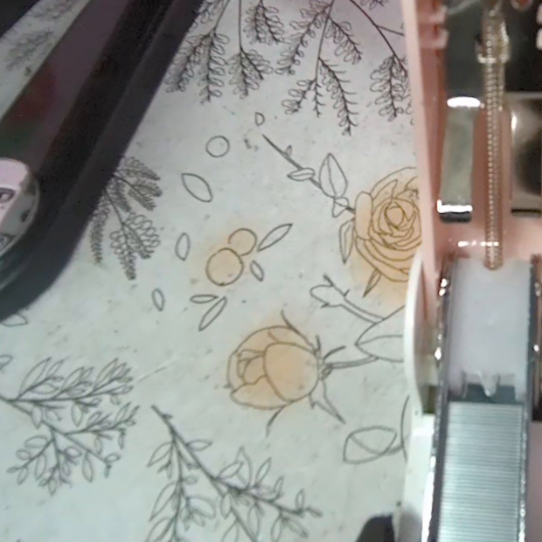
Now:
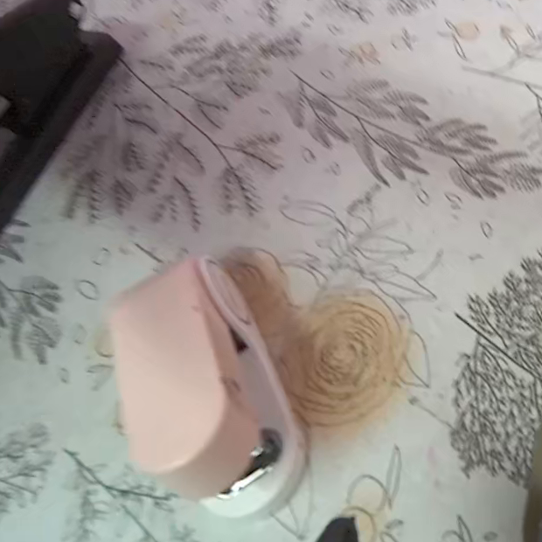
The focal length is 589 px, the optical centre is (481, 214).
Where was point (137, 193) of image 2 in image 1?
[269, 72]
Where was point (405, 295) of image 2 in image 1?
out of view
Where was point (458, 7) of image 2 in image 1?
out of view
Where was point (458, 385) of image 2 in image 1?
out of view
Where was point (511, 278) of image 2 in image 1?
out of view
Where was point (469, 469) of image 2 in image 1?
out of view
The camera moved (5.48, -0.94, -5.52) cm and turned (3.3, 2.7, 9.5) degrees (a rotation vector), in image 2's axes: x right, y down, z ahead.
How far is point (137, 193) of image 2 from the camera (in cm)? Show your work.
Match in image 1: (269, 72)
Lens distortion: small, but non-square pixels can throw off triangulation
Estimated depth ~ 21.2 cm
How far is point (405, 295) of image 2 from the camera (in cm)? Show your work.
Match in image 1: out of view, so can't triangulate
Estimated depth ~ 17.8 cm
